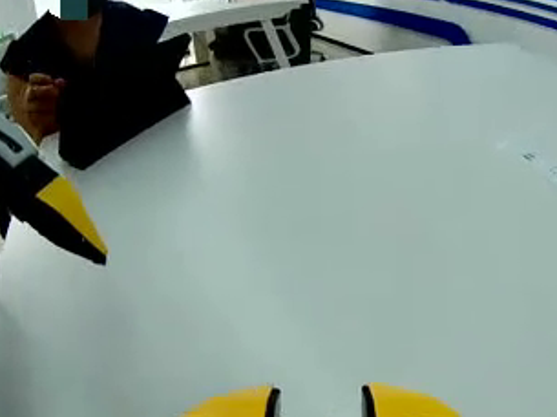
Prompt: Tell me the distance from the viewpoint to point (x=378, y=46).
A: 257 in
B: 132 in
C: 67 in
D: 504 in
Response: B

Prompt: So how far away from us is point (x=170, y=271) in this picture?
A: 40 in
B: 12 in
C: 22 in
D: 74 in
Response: B

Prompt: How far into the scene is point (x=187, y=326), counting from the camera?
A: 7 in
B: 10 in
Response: B

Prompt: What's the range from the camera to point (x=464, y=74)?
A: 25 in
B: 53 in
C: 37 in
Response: A

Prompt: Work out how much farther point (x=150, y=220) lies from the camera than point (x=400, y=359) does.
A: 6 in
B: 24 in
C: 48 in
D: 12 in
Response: A

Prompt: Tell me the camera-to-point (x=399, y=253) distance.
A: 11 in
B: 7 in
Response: A

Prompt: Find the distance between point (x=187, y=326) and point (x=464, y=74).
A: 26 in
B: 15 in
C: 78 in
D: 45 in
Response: A

